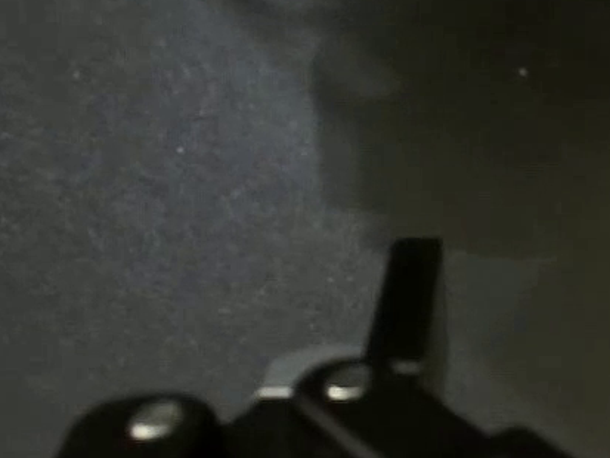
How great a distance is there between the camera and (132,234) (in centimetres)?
21.0

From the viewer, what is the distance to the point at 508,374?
205 millimetres

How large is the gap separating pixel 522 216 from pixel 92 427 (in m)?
0.10

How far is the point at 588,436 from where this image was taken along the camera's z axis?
0.679 feet

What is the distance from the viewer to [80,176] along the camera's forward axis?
0.21 metres

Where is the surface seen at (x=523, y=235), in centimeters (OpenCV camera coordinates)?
(3.9, 0.1, 19.2)

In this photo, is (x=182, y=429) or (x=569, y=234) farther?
(x=569, y=234)

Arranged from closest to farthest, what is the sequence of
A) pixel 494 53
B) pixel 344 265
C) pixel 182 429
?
pixel 182 429
pixel 494 53
pixel 344 265

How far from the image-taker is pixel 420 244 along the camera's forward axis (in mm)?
152

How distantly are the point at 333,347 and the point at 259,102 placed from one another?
0.05 meters

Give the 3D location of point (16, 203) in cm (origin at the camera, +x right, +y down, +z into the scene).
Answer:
(-5.0, -0.5, 21.3)

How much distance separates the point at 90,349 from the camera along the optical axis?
223 millimetres

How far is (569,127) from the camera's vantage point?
0.595 ft

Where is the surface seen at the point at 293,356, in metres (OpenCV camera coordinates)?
(-0.002, 0.024, 0.212)

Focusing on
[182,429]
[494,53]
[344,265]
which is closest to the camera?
[182,429]

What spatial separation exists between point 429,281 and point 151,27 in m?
0.08

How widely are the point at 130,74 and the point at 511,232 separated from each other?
0.07 meters

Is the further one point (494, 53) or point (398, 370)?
point (494, 53)

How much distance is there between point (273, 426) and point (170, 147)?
0.09 meters

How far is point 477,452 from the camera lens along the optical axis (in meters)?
0.10

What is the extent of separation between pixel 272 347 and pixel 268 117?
4.7 centimetres

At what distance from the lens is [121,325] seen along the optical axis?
219 millimetres
